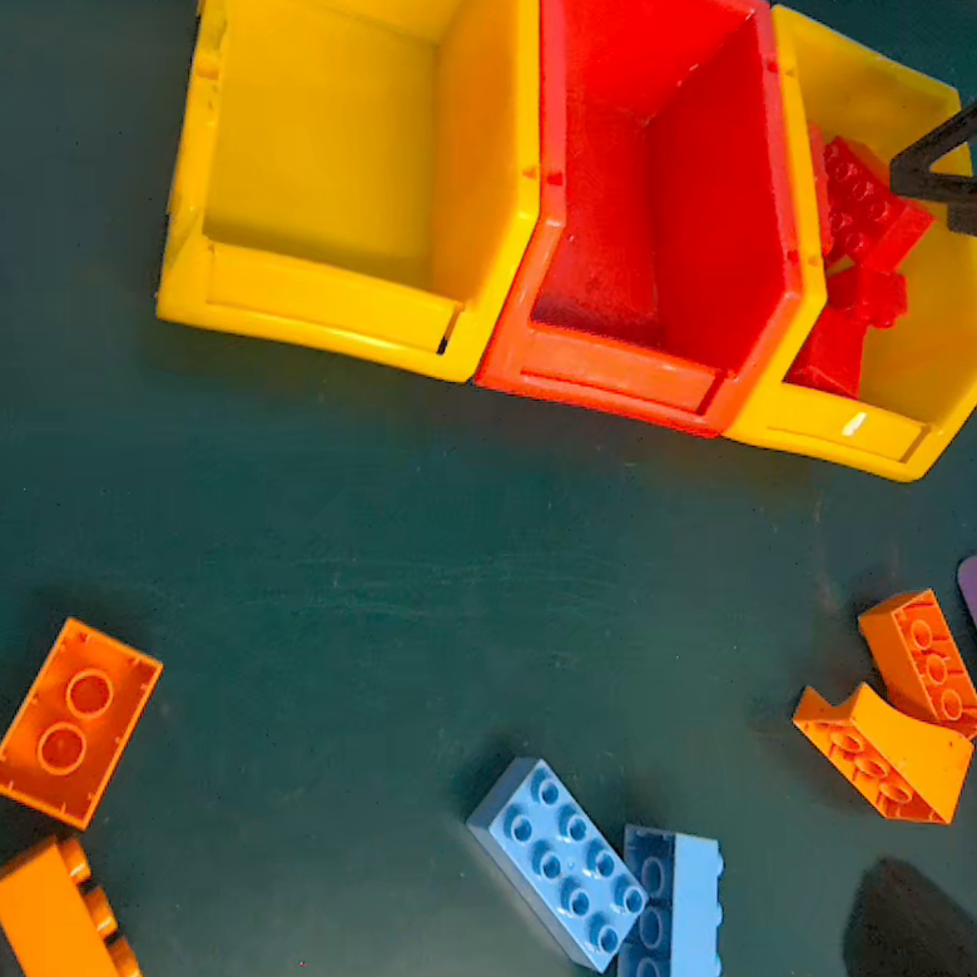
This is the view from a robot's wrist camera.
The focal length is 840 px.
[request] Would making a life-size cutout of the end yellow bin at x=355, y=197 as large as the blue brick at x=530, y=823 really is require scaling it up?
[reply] no
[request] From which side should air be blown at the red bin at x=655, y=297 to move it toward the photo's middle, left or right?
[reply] right
